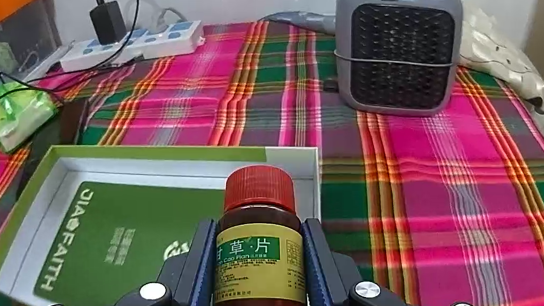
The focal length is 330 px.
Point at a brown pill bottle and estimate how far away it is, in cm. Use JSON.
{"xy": [259, 282], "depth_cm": 8.9}
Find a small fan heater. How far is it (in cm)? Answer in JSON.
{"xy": [397, 28], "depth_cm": 24.4}
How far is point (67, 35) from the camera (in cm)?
62.7
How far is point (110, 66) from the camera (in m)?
0.478
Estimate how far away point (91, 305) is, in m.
0.189
